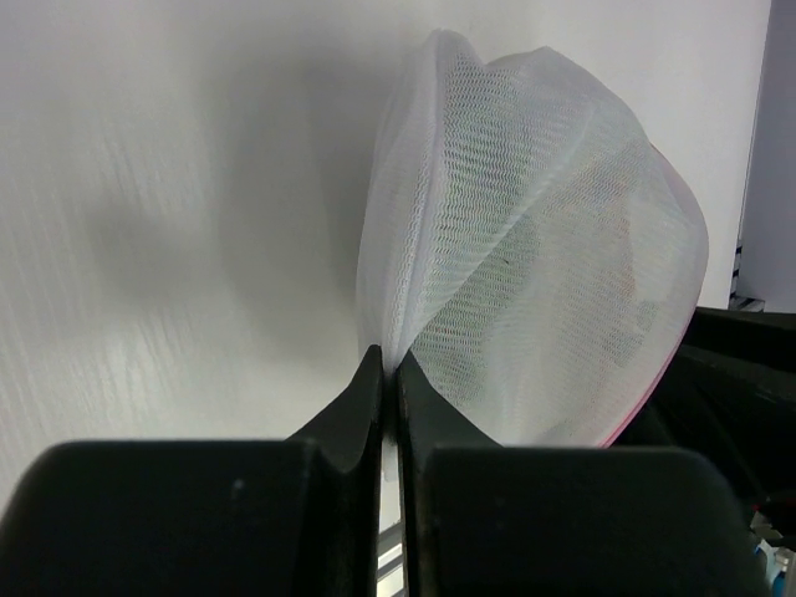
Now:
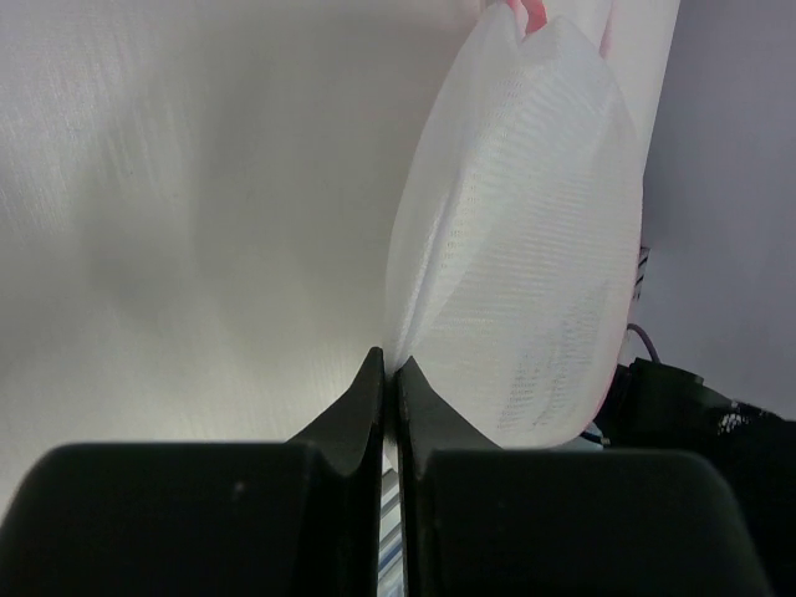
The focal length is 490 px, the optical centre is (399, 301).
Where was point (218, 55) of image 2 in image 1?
[249, 166]
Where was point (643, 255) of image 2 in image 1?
[758, 306]
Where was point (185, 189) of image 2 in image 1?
[225, 261]
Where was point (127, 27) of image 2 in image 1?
[184, 158]
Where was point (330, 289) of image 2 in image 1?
[352, 336]
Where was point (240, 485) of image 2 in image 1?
on the gripper
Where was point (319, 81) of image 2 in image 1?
[333, 174]
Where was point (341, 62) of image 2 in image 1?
[353, 158]
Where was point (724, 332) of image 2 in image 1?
out of view
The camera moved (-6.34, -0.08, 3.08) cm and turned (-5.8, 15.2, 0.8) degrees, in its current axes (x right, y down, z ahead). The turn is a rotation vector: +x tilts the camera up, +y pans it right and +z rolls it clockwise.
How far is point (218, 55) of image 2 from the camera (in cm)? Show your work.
In image 1: (249, 166)
Lens distortion: small
With the camera's turn undone = (249, 166) rotated by (5.8, -15.2, -0.8) degrees = (78, 92)
Shift in x = 78 - 218 = -140 px
Pixels from centre = 78 - 399 = -321 px
Depth = (focal length · move right - pixels from centre · move ahead) / shift = (490 · (-6.34) - (-321) · 3.08) / (-140) = (-3106.6 - (-988.68)) / (-140) = -2117.92 / (-140) = 15.1 cm
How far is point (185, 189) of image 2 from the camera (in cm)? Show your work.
In image 1: (225, 261)
Lens distortion: small
With the camera's turn undone = (225, 261) rotated by (5.8, -15.2, -0.8) degrees = (54, 204)
Shift in x = 54 - 185 = -131 px
Pixels from centre = 54 - 399 = -345 px
Depth = (focal length · move right - pixels from centre · move ahead) / shift = (490 · (-6.34) - (-345) · 3.08) / (-131) = (-3106.6 - (-1062.6)) / (-131) = -2044 / (-131) = 15.6 cm
